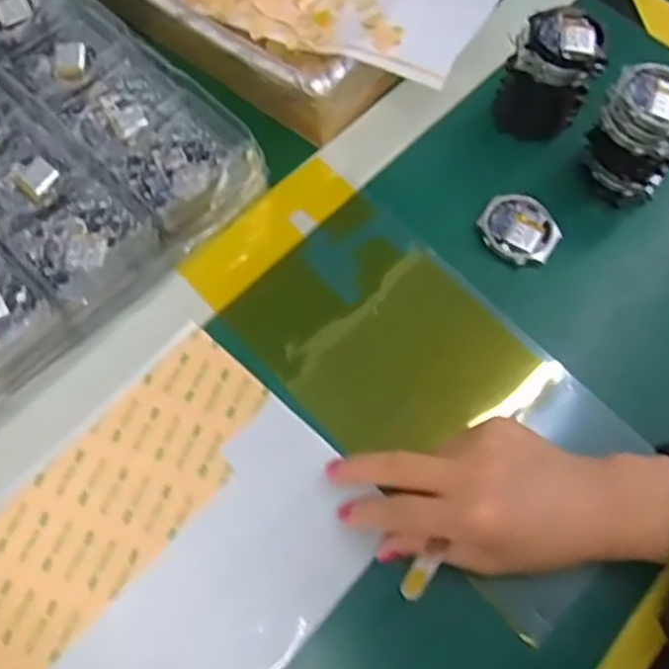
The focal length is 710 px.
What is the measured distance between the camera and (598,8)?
54.1 cm

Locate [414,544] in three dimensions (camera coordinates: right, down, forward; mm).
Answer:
(41, 106, 366)

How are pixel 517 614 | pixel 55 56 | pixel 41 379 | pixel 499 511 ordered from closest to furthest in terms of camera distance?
pixel 499 511, pixel 517 614, pixel 41 379, pixel 55 56

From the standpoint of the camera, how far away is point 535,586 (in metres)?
0.374

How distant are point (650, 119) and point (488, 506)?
23.7 cm

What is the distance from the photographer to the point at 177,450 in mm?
406

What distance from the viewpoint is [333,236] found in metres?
0.452

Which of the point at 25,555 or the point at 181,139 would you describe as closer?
the point at 25,555

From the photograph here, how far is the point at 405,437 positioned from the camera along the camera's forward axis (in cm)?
40.8

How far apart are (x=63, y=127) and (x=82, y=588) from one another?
0.270m

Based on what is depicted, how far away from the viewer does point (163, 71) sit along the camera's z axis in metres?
0.453

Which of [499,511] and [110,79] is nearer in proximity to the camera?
[499,511]

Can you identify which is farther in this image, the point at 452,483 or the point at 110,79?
the point at 110,79

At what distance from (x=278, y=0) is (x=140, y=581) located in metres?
0.380

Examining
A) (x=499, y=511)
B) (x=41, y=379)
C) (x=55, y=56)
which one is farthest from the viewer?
(x=55, y=56)

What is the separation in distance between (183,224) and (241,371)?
95mm

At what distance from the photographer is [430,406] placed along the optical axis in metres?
0.419

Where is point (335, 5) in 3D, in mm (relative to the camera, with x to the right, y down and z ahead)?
(1, -227, 473)

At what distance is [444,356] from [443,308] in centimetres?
2.9

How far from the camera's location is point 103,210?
420 millimetres

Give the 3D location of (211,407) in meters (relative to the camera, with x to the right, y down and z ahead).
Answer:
(-0.070, 0.041, 0.415)

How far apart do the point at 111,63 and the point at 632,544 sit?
0.421 meters

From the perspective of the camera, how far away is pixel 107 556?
386mm
